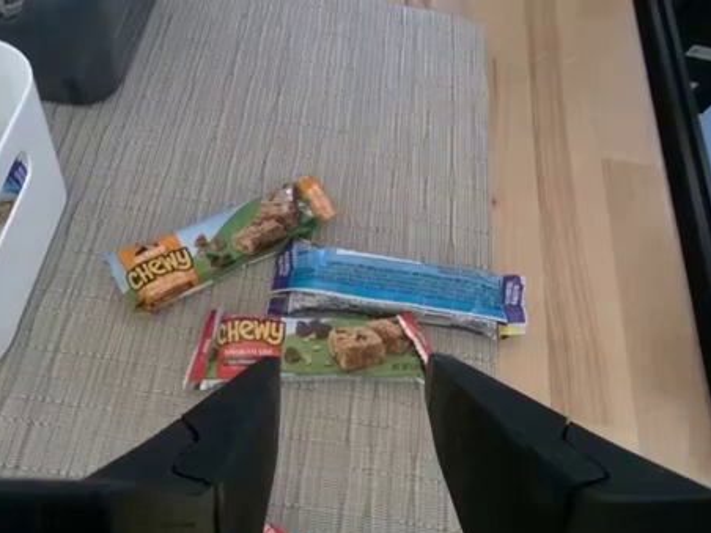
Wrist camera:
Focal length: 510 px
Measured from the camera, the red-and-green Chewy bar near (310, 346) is 23.5 cm away.
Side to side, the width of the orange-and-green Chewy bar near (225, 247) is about 2.8 cm.
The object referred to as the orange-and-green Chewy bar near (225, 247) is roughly 12.0 cm long.
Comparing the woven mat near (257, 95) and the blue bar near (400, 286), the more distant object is the woven mat.
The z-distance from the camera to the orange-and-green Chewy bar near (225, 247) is 25.4 cm.
